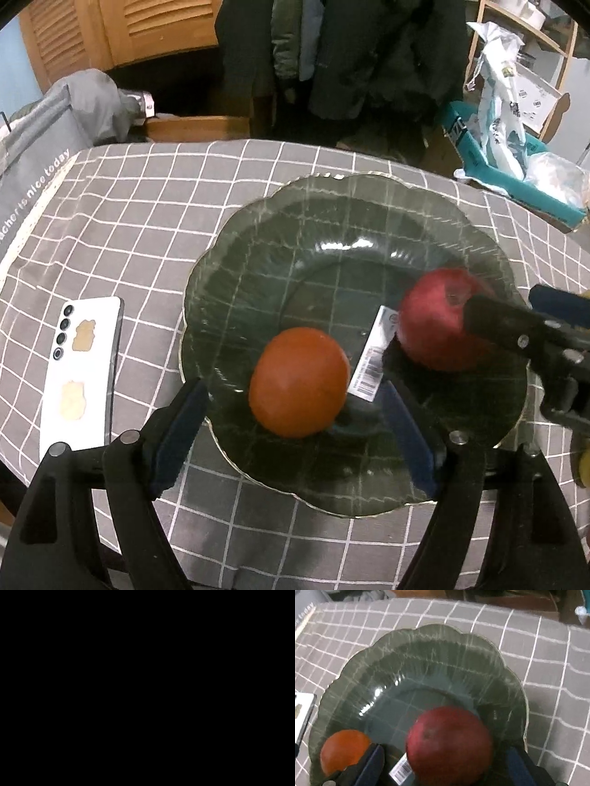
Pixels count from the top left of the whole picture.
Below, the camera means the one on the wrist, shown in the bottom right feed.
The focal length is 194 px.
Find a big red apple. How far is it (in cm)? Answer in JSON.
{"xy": [449, 749], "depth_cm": 13.0}
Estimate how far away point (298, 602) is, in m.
0.359
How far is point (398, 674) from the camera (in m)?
0.228
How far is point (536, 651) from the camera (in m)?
0.202
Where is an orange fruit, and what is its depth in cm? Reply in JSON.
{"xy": [344, 750], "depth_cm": 16.7}
